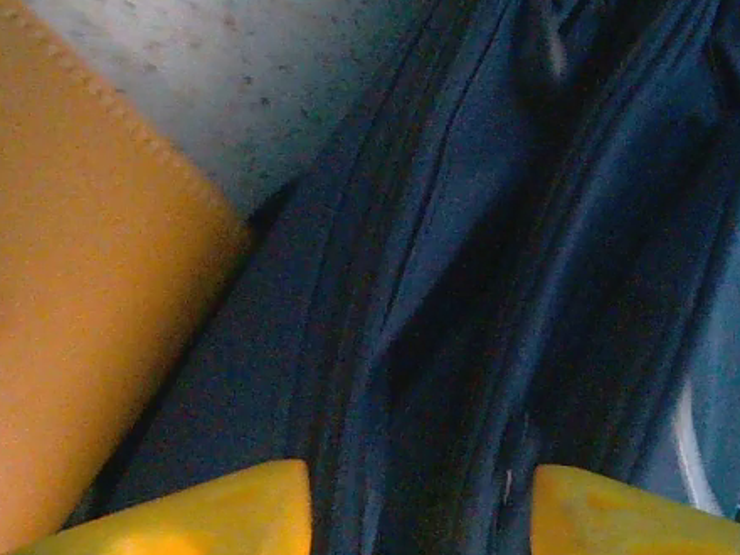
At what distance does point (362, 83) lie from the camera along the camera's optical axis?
19.9cm

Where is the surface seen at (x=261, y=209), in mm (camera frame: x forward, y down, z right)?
(180, -19, -29)

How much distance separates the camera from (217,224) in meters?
0.149

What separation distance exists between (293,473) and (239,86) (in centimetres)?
11.2

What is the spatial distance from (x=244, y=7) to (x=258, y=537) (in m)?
0.133

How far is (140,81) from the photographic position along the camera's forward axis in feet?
0.485

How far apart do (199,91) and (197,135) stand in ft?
0.034

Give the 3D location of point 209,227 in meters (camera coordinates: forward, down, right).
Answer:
(0.147, -0.011, -0.035)

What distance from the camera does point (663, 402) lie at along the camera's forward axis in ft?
0.402

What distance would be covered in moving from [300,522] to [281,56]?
0.126 meters

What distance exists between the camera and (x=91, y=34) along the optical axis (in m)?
0.138

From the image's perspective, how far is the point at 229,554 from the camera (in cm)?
6.8

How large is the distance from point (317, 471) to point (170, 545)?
4.3 cm

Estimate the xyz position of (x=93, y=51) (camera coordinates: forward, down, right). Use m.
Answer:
(0.139, -0.047, -0.058)

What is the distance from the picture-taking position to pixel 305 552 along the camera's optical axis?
0.094 meters

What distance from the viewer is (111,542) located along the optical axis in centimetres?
7.1

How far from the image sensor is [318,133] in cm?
19.1

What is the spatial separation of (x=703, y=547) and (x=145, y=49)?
141 mm
